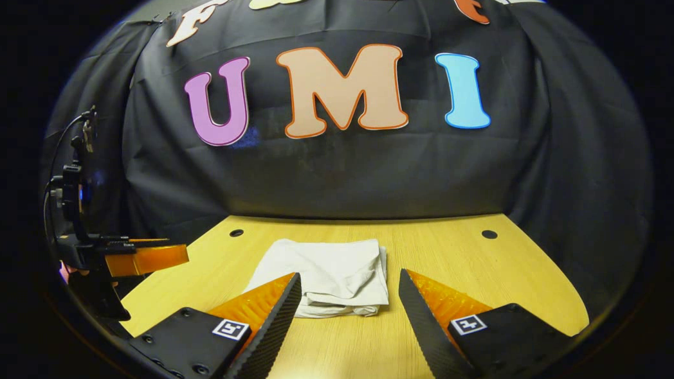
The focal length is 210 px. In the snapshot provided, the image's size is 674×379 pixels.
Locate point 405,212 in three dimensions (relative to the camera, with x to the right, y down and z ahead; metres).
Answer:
(0.235, 0.090, 0.678)

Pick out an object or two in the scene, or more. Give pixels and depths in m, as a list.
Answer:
- bench [501,275]: 0.346 m
- black cloth wall [354,171]: 0.640 m
- trousers [331,275]: 0.413 m

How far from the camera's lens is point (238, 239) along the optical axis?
0.65 m

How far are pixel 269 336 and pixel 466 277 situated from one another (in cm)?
48.4

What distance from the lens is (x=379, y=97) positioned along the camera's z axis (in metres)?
0.53

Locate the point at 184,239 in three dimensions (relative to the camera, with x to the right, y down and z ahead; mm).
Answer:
(-699, 255, 727)

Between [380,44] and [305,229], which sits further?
[305,229]

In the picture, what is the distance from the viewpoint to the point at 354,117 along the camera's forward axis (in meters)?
0.57

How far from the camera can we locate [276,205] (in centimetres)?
73.9

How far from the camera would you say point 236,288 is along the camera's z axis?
1.386 feet

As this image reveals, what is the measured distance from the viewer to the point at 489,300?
288mm

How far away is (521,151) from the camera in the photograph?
1.635 ft

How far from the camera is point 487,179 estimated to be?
1.863 ft

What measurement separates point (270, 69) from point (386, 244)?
27.65 inches

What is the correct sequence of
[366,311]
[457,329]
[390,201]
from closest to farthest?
[457,329] → [366,311] → [390,201]

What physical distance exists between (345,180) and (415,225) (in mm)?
293

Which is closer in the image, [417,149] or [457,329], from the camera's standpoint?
[457,329]

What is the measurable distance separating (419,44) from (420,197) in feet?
1.87
